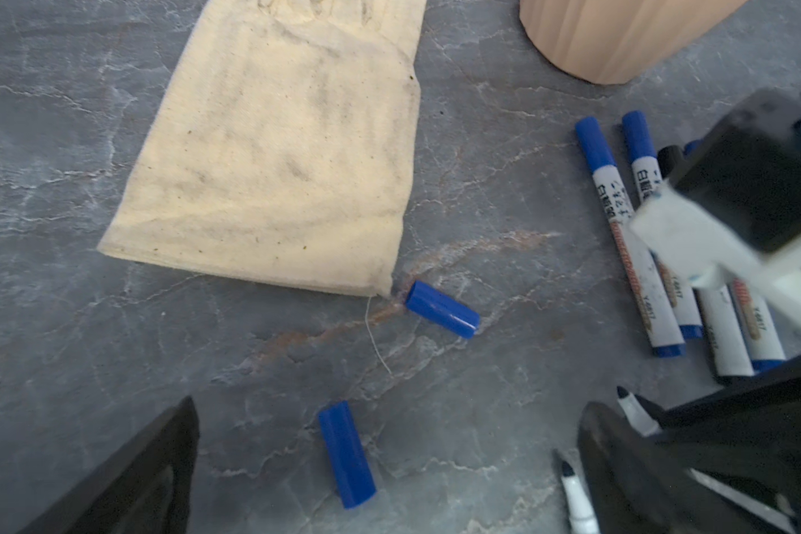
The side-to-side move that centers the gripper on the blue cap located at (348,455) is 1.0 centimetres to the left.
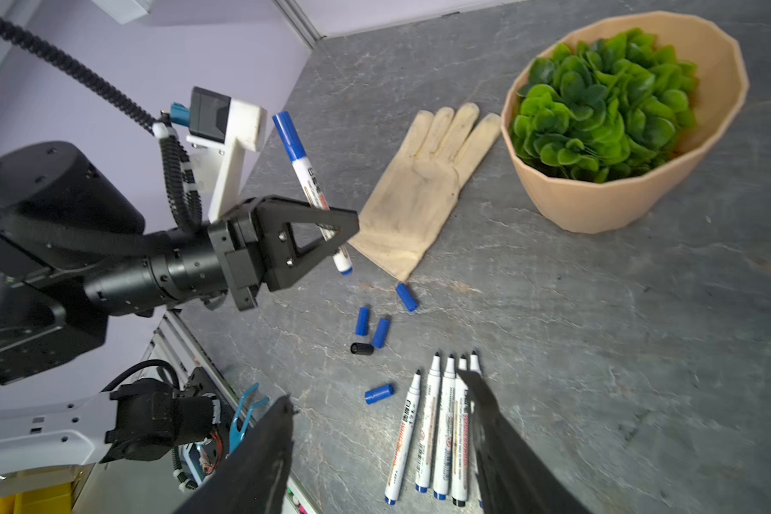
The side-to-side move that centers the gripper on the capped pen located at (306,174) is 5.8 centimetres to the left.
